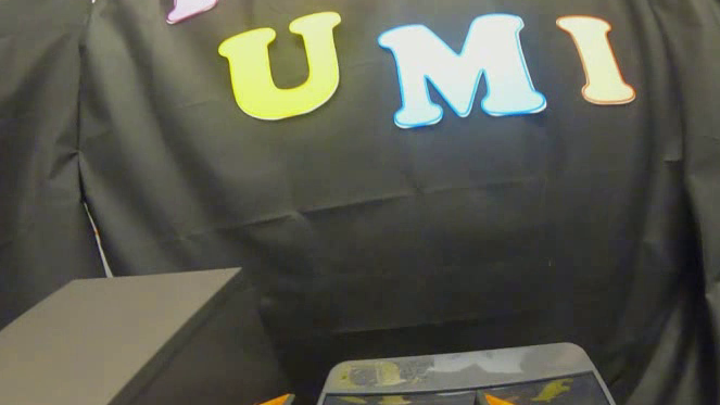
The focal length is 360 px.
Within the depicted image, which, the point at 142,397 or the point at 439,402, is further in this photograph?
the point at 439,402

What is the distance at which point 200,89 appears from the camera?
0.859 m

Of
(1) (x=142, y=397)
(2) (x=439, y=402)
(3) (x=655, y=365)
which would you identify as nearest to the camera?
(1) (x=142, y=397)

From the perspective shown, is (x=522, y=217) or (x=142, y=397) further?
(x=522, y=217)

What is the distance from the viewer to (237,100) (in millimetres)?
884

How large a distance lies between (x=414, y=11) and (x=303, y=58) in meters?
0.310

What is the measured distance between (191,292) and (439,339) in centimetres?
73.9

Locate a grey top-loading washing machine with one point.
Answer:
(446, 379)

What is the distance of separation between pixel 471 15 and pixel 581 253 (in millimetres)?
741

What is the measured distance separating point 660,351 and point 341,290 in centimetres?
99.3

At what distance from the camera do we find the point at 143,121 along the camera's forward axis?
2.751 ft

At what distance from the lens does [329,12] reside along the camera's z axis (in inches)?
32.34

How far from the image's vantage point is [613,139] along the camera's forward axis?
0.708m

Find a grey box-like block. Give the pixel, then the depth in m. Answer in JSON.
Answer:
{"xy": [111, 362], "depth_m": 0.200}

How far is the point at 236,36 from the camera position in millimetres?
848

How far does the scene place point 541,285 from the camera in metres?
0.802

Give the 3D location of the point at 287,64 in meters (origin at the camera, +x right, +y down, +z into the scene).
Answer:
(-0.195, -0.424, 0.864)

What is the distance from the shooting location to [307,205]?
2.922 feet

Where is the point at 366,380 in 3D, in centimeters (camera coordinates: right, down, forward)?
(0.5, 26.1, 40.5)
